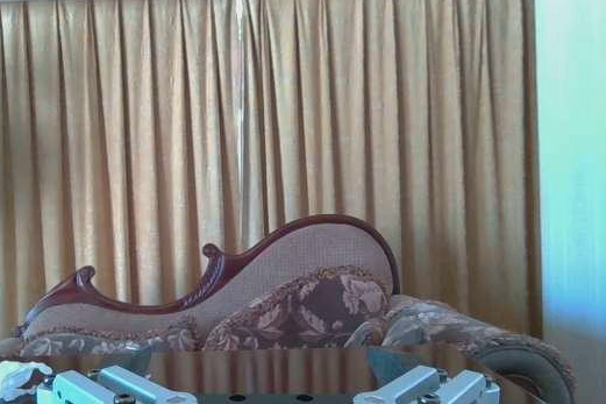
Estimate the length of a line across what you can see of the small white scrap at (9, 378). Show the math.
True span ≈ 5.0 cm
Edge pixels: (5, 361), (15, 397)
Span in the image = sqrt((15 - 5)^2 + (397 - 361)^2) = 37 px
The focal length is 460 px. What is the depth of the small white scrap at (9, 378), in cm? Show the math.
Distance from the camera = focal length * true span / span in the image = 460 * 5.0 / 37 = 62.2 cm
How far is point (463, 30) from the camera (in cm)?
251.5
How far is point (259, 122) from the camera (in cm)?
253.1
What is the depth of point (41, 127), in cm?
254.2
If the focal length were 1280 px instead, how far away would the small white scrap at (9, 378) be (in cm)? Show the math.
Distance from the camera = focal length * true span / span in the image = 1280 * 5.0 / 37 = 173.0 cm
